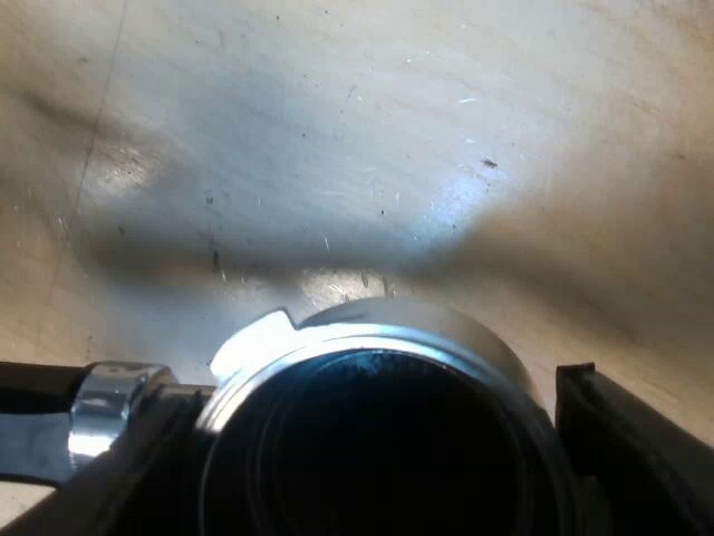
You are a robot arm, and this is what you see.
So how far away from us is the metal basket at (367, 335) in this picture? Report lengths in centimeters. Depth: 10.1 centimeters.
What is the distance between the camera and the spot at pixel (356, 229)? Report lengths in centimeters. That's 24.1 centimeters.
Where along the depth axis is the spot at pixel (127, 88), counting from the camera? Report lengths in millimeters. Roughly 256 millimeters.
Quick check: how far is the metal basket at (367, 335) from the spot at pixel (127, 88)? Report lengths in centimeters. Best guess: 19.6 centimeters.
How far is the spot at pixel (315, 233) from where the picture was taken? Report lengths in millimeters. Close to 246 millimeters.
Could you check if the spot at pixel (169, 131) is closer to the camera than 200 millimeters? No.
